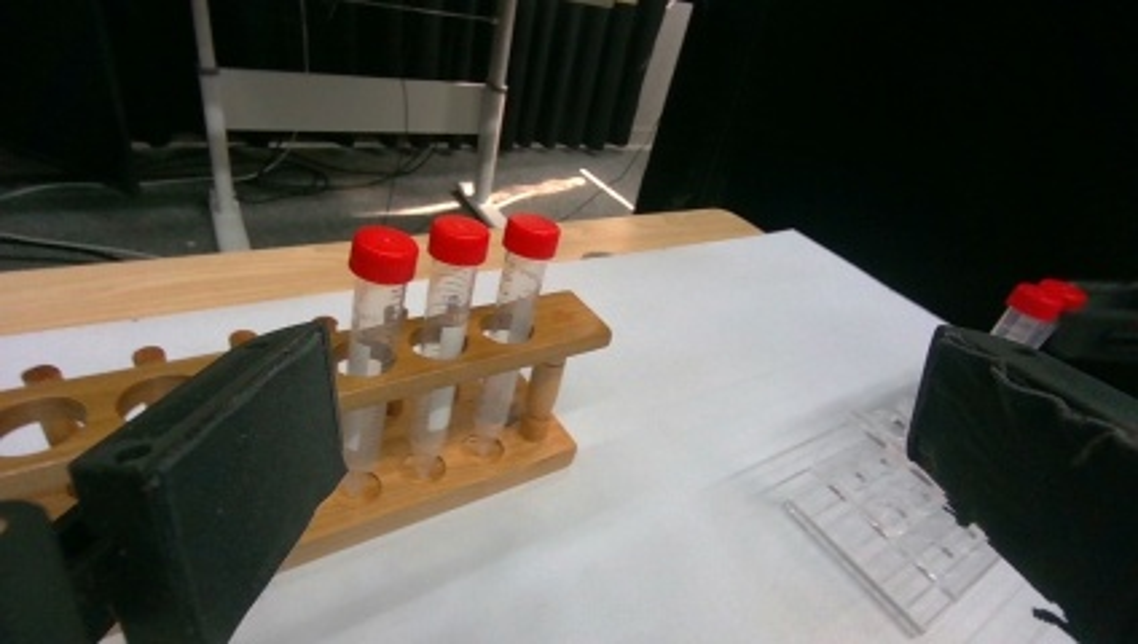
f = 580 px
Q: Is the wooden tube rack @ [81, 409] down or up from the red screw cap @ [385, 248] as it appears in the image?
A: down
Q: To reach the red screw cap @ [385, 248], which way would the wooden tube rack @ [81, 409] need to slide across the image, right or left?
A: right
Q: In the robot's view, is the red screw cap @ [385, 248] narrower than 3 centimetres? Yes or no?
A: Yes.
